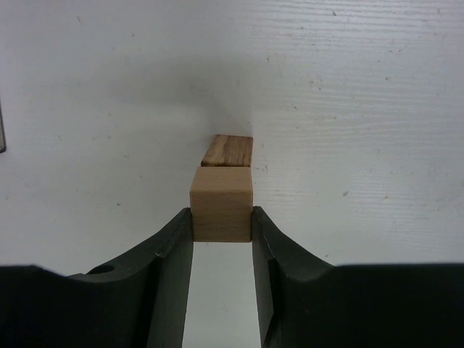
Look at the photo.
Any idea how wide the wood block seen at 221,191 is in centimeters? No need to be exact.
3
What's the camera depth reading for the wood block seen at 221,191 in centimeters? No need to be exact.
14
